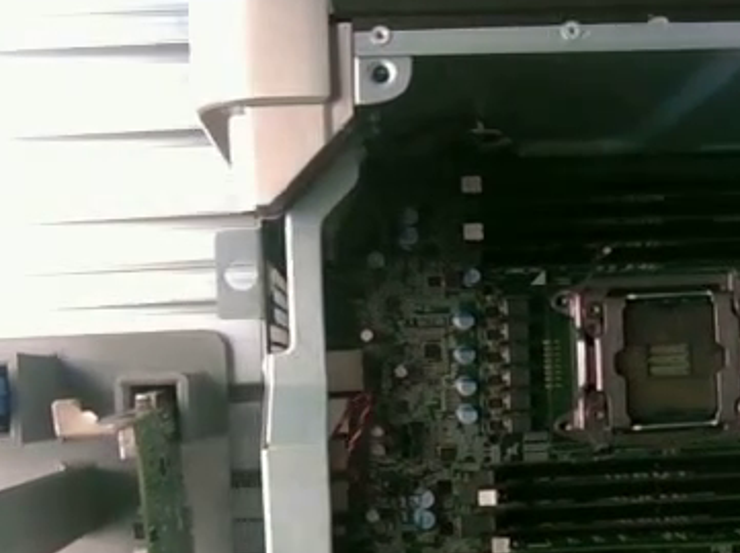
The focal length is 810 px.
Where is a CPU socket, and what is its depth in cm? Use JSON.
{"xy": [669, 345], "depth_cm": 36.2}
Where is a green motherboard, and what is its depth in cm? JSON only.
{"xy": [656, 420], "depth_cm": 36.2}
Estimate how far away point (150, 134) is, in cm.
37.0
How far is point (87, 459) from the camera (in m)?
0.370
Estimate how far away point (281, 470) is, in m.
0.211
